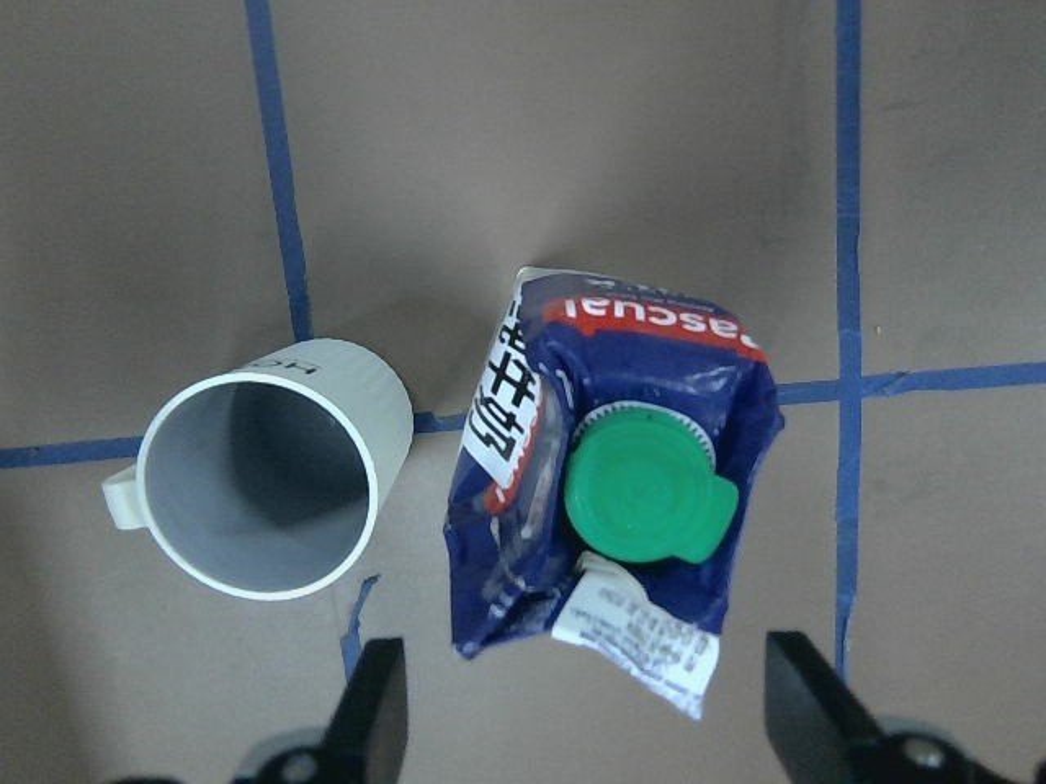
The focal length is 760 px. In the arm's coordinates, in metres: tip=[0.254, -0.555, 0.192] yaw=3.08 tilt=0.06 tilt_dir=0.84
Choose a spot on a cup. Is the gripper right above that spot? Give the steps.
Cup: pixel (262, 474)
Going straight down, the gripper lands at: (568, 449)
Offset right in the picture ≈ -0.140 m
Offset up in the picture ≈ -0.006 m
Picture right, in the arm's axes = (cos(yaw), sin(yaw)) = (cos(3.08), sin(3.08)) = (-0.998, 0.062)
Picture up, in the arm's axes = (-sin(yaw), cos(yaw)) = (-0.062, -0.998)
Move = offset right × picture right + offset up × picture up = -0.140 × (-0.998, 0.062) + (-0.006) × (-0.062, -0.998) = (0.140, -0.003) m
Goal = tip + move = (0.254, -0.555) + (0.140, -0.003) = (0.394, -0.558) m
Distance to move = √(0.140² + (-0.003)²) = 0.140 m
Lined up (within 0.02 m)? 0.140 ≥ 0.02, so no
